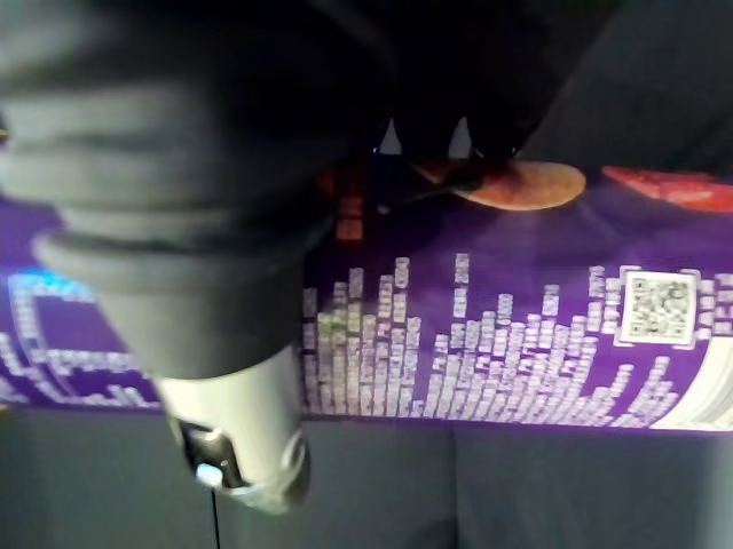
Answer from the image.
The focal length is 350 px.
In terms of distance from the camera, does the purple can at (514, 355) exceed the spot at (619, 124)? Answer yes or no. No.
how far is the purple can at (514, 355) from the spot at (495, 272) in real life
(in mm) About 18 millimetres.
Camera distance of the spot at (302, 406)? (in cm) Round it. About 8 centimetres.
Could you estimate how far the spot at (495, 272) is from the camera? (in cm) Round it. About 7 centimetres.
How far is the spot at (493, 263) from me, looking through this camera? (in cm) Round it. About 7 centimetres.
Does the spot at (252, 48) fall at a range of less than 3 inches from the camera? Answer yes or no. Yes.
